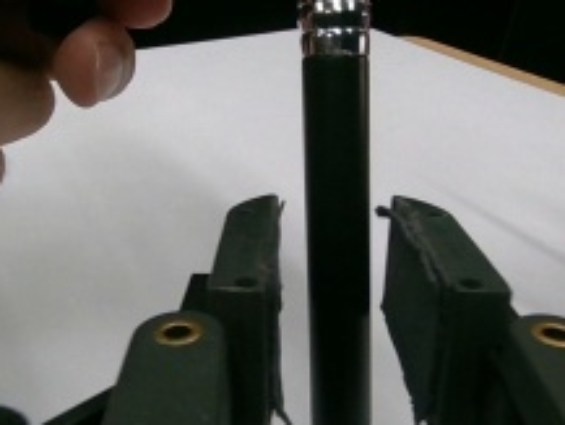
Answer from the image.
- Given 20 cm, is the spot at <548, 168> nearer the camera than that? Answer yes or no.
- no
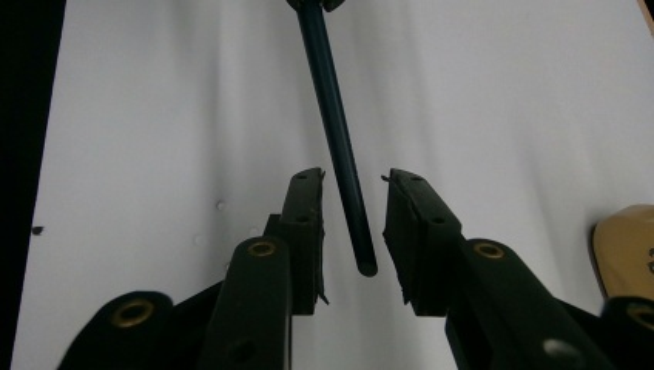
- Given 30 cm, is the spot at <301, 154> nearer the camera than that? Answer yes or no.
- yes
